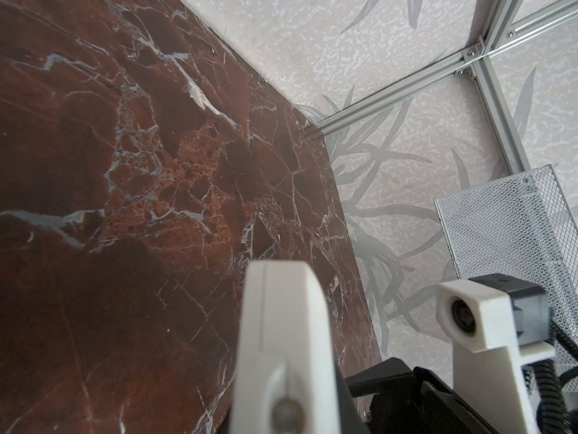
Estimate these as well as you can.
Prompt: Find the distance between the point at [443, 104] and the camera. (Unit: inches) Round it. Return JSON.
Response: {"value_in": 22}

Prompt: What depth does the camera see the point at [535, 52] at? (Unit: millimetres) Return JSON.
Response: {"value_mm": 485}

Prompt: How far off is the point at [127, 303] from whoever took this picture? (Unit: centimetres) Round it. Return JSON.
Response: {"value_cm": 14}

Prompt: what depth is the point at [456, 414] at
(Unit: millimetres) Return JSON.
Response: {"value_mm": 65}

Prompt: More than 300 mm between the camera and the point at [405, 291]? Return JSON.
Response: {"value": true}

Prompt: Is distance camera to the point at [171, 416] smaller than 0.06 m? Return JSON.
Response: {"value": false}

